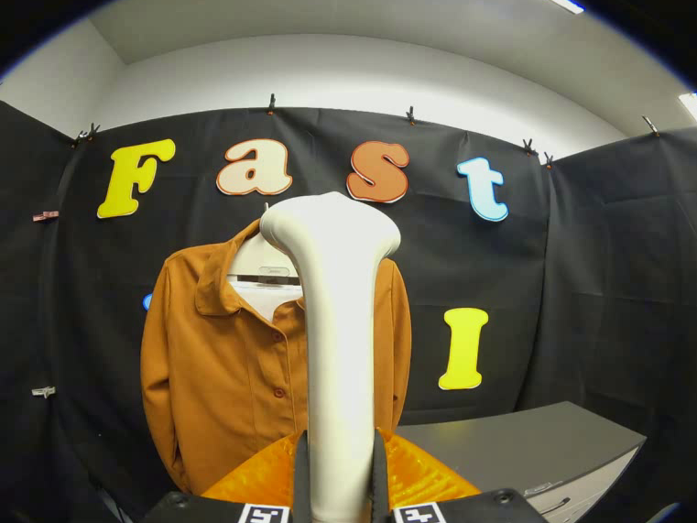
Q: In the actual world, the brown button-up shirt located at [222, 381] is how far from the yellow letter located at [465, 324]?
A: approx 30.9 inches
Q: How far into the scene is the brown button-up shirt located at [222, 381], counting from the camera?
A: Around 16.3 inches.
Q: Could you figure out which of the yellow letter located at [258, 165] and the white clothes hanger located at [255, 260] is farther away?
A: The more distant is the yellow letter.
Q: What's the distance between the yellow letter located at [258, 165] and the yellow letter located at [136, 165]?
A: Close to 18.7 inches.
